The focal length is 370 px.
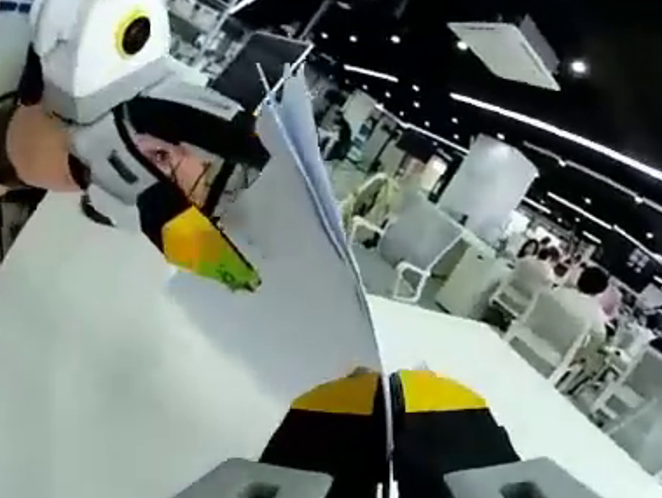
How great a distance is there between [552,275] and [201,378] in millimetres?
3583

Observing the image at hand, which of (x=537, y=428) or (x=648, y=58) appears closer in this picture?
(x=537, y=428)

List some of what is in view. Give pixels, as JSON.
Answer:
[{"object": "white table", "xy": [74, 430]}]

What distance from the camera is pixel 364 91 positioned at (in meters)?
5.248

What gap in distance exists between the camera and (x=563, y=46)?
2.510 m

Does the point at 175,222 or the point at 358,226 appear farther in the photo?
the point at 358,226

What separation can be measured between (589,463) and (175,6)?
17.457 ft

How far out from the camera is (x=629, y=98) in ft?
7.937

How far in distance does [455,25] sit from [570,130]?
2289mm

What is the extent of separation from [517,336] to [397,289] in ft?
2.758

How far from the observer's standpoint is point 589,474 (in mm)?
483

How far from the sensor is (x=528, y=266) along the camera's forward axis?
319.1cm

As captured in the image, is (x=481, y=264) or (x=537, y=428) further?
(x=481, y=264)

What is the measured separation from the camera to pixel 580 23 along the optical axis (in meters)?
2.048

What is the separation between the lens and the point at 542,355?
190.7cm

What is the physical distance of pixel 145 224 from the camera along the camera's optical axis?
0.177m

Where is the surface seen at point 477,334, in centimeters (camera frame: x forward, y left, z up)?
(96.8, -40.6, -25.1)

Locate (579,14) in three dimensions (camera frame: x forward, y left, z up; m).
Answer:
(1.969, -1.902, 1.829)
